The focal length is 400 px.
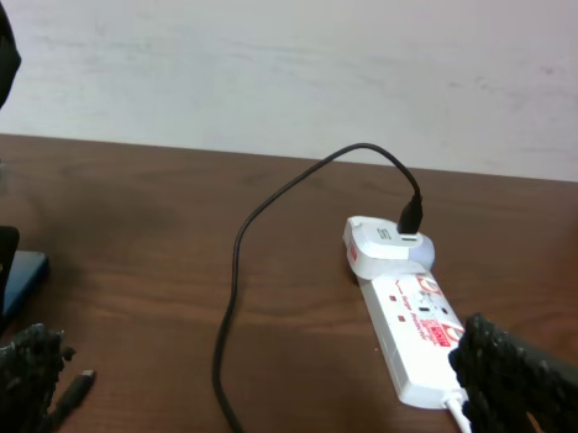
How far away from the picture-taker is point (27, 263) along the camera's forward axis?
32.2cm

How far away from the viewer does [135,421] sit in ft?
0.774

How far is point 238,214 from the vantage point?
45.4cm

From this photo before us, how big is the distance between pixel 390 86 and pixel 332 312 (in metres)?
0.357

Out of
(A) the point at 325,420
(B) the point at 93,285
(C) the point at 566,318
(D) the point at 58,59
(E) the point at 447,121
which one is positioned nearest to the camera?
(A) the point at 325,420

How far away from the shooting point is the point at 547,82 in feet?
1.898

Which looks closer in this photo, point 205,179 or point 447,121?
point 205,179

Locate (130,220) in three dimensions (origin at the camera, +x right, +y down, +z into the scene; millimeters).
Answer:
(-171, 4, 416)

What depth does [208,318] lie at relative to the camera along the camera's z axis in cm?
31.5

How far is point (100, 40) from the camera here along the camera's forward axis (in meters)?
0.505

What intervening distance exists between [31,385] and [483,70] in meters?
0.624

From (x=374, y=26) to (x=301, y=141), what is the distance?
176mm

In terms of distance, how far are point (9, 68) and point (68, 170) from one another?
321 millimetres

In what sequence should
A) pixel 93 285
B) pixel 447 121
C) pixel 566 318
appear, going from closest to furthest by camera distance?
pixel 93 285
pixel 566 318
pixel 447 121

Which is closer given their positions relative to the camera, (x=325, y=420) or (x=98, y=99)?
(x=325, y=420)

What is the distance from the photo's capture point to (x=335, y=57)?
21.25 inches

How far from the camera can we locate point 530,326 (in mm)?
359

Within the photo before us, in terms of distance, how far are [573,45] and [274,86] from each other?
393mm

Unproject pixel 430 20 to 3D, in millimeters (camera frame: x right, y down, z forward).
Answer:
(179, -250, 527)

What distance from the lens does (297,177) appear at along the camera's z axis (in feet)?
1.812

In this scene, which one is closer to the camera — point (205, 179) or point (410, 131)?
point (205, 179)

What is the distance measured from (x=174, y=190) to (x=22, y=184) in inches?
7.14

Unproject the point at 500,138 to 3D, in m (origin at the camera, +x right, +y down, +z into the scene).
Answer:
(0.307, -0.114, 0.615)
